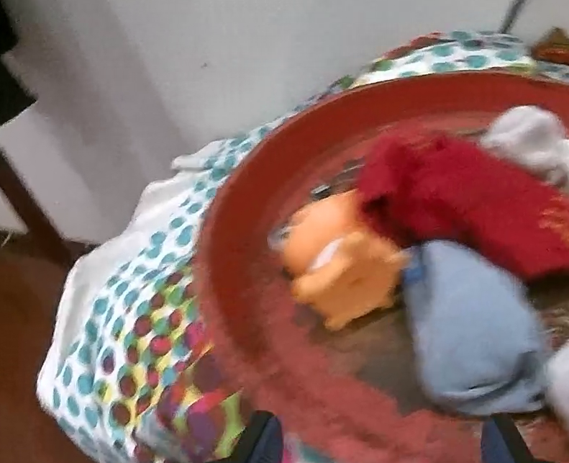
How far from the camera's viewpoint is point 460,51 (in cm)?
39.2

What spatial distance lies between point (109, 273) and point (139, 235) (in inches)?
3.18

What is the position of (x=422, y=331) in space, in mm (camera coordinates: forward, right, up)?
(192, 63, -46)

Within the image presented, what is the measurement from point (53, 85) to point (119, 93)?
0.237 metres

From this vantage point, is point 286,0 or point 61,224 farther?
point 61,224

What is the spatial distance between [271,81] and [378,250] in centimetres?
51.2

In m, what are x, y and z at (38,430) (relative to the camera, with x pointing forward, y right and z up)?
(1.061, -0.758, -0.527)

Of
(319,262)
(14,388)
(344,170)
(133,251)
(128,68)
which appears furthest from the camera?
(14,388)

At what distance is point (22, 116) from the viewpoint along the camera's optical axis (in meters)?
1.047

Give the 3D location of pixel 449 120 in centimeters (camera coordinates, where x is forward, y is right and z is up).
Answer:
(34.1, 13.2, 9.6)

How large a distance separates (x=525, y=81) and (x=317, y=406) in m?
0.296

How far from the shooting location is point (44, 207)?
1367 mm

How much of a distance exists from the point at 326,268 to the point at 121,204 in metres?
1.024

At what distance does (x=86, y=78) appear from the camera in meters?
0.829

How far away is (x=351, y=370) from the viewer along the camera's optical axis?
20.0 centimetres

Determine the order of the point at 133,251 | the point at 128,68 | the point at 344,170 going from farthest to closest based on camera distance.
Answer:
1. the point at 128,68
2. the point at 133,251
3. the point at 344,170

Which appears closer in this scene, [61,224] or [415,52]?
[415,52]

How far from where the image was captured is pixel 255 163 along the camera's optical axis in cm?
30.4

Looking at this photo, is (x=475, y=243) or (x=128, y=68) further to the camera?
(x=128, y=68)

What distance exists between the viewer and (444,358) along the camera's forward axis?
159mm

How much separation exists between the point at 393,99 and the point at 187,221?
0.357 metres

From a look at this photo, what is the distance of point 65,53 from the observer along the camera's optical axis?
31.73 inches

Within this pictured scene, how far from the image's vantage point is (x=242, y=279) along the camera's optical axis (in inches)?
10.27
